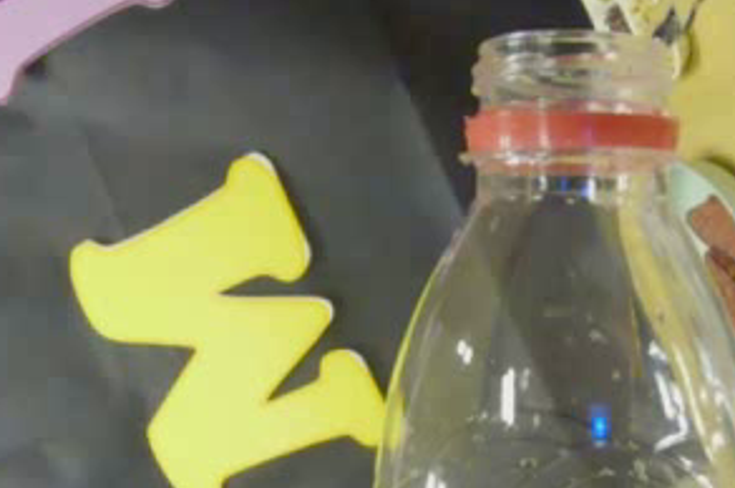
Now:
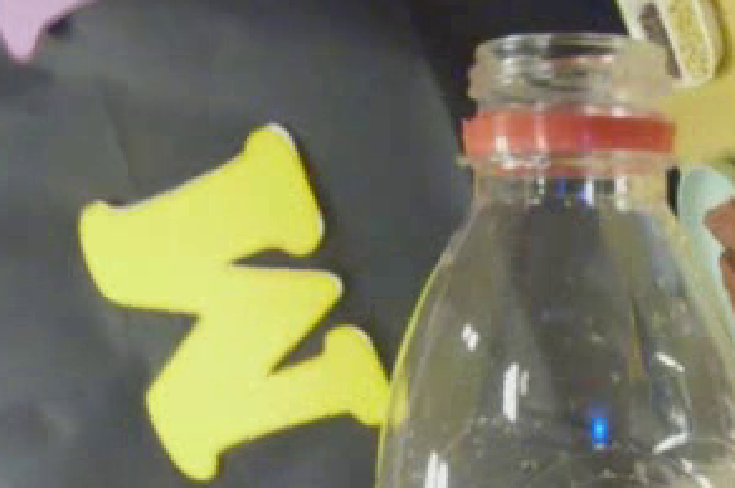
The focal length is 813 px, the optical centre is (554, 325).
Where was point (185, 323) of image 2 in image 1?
[180, 356]
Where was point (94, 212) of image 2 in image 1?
[83, 251]
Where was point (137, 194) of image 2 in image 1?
[124, 231]
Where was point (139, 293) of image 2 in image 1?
[133, 328]
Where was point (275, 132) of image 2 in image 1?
[256, 160]
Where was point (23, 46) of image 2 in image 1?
[1, 89]
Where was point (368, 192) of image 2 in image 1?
[352, 215]
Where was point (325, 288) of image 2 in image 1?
[317, 313]
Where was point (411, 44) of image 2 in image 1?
[384, 65]
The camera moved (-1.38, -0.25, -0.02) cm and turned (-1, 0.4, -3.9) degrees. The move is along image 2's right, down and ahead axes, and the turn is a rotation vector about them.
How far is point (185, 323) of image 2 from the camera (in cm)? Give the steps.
Same point in image 1: (180, 356)
Lens distortion: too large to triangulate
Estimated depth ~ 80.1 cm
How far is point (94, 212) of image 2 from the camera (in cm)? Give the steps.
Same point in image 1: (83, 251)
Lens distortion: too large to triangulate
Estimated depth ~ 76.0 cm
